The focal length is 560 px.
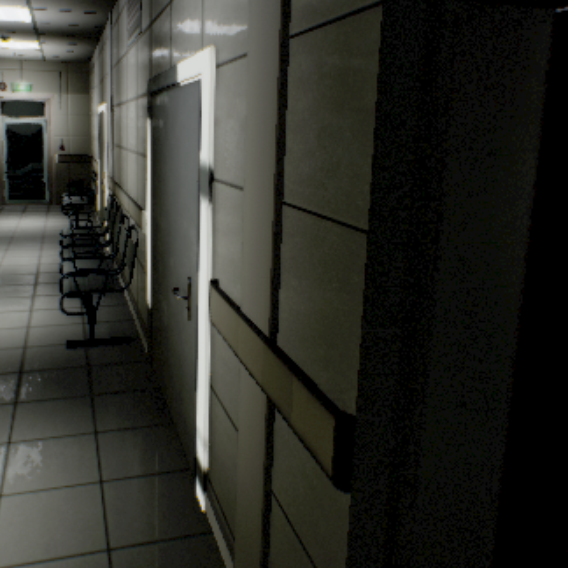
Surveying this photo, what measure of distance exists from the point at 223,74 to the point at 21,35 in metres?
7.95

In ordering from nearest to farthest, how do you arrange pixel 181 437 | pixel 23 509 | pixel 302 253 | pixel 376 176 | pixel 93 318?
pixel 376 176 → pixel 302 253 → pixel 23 509 → pixel 181 437 → pixel 93 318

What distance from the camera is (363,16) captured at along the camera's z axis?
1.22m

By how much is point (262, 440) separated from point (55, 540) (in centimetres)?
130

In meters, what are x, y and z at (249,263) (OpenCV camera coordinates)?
(-0.13, -0.08, 1.96)

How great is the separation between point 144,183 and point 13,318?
202 centimetres

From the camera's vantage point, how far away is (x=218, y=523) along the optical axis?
8.64 ft

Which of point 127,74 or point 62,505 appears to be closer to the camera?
point 62,505

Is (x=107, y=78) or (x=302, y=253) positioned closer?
(x=302, y=253)

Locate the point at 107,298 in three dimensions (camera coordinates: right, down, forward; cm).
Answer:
(-195, 15, 597)

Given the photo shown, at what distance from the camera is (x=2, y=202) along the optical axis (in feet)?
40.2

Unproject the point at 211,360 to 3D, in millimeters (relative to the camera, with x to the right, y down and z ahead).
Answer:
(-362, 348, 2674)

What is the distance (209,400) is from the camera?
2748mm

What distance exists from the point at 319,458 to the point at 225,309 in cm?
88

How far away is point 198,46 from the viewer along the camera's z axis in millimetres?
2579

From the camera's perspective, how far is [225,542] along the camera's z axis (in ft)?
8.29

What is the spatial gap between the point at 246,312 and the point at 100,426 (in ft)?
6.40

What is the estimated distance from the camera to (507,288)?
1134mm

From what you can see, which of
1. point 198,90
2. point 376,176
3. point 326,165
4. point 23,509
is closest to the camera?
point 376,176

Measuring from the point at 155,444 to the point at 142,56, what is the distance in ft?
9.73

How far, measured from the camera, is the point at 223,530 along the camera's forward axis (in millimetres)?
2594

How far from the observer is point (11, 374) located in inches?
161

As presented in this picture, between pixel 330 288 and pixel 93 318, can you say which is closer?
pixel 330 288
